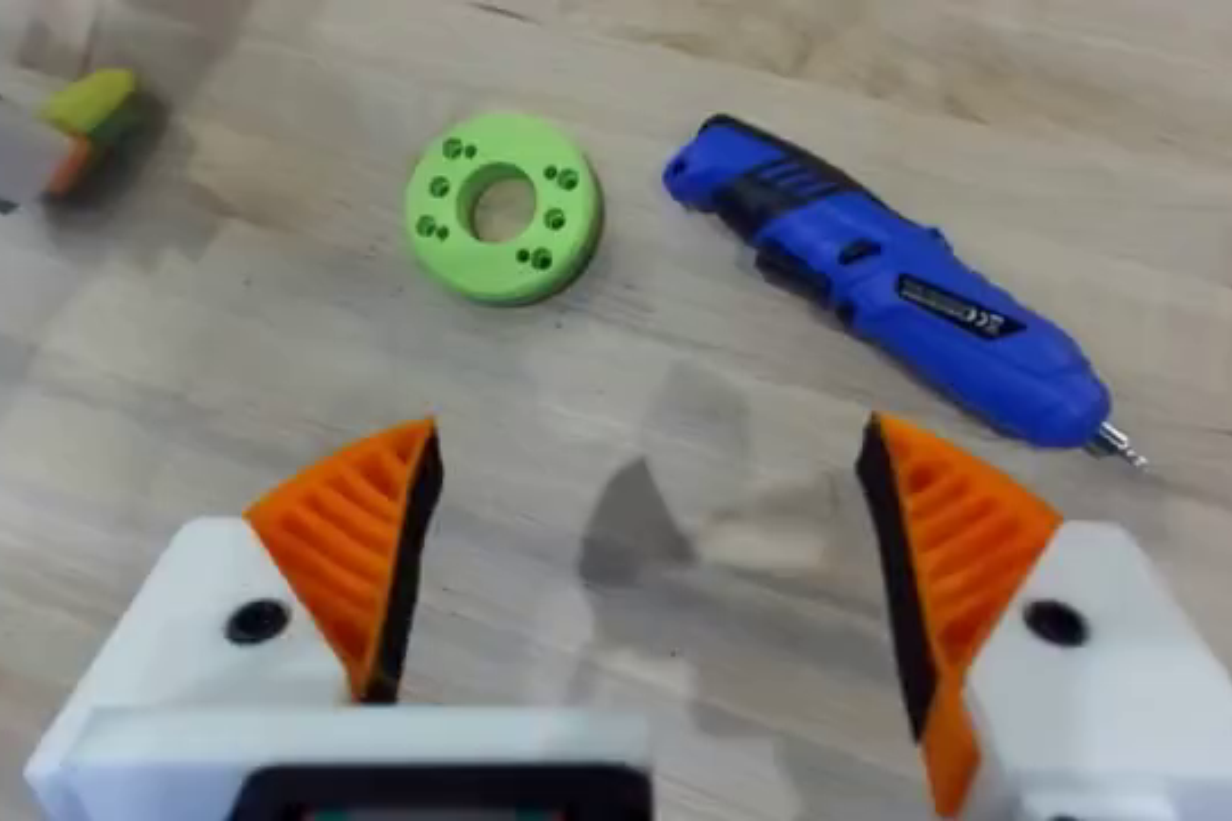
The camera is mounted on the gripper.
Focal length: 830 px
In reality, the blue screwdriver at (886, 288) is 49 mm wide.
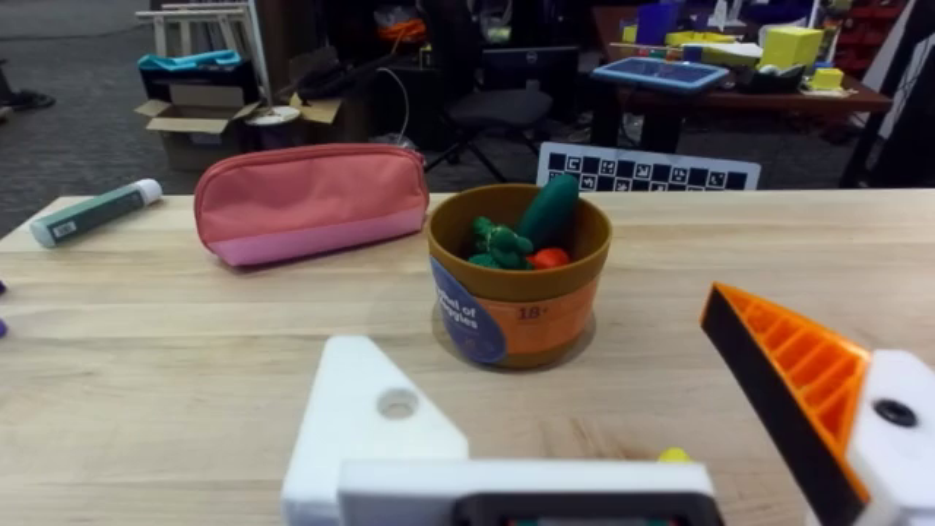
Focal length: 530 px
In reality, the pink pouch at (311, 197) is 109 mm wide.
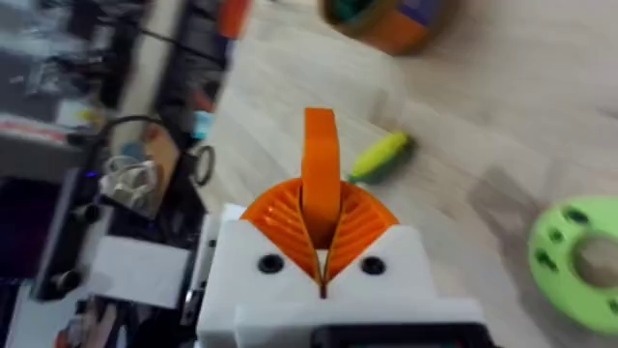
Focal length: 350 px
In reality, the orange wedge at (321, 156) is 17 mm wide.
